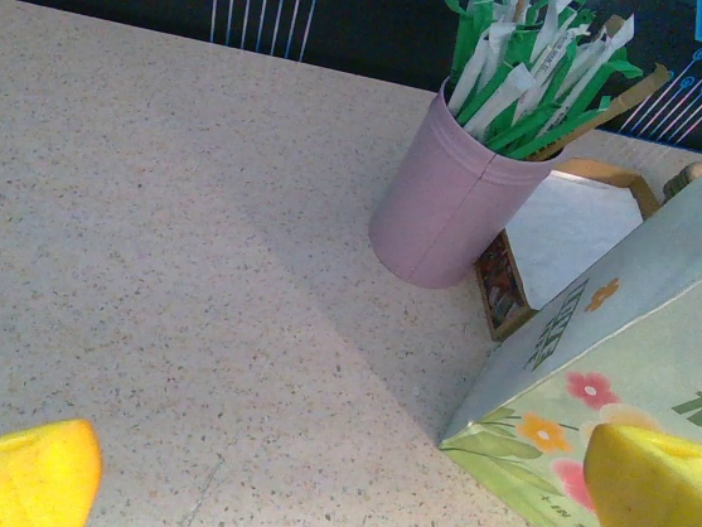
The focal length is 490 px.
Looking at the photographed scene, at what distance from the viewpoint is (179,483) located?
11.70 inches

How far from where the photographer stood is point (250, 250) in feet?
1.37

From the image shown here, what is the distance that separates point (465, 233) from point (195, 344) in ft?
0.73

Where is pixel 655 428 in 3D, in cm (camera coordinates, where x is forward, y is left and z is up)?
(22.9, -14.1, -7.6)

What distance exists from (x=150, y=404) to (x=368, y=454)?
0.503 ft

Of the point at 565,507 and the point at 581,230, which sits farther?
the point at 581,230

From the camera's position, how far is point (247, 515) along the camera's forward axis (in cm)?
29.8

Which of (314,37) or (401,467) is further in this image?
(314,37)

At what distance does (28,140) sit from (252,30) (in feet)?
0.96

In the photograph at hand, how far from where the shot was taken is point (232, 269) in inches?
15.76

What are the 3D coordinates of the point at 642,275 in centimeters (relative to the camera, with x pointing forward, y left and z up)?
(23.6, -13.8, -0.6)

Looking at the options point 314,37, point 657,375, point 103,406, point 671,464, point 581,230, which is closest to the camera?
point 671,464

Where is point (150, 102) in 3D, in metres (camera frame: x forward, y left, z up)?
(0.487, 0.202, 0.162)

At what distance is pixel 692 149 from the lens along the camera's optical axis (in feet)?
2.66

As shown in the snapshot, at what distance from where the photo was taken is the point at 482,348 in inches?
16.89

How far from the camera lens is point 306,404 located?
0.35 metres

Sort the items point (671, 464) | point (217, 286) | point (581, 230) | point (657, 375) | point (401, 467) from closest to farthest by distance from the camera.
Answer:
1. point (671, 464)
2. point (657, 375)
3. point (401, 467)
4. point (217, 286)
5. point (581, 230)

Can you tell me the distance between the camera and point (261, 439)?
328mm

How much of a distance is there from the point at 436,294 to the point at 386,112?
25.9 centimetres

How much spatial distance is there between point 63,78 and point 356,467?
1.485 ft

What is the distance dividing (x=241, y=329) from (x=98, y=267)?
118 millimetres

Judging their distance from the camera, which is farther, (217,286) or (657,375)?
(217,286)

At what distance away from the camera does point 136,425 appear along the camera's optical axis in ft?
1.01
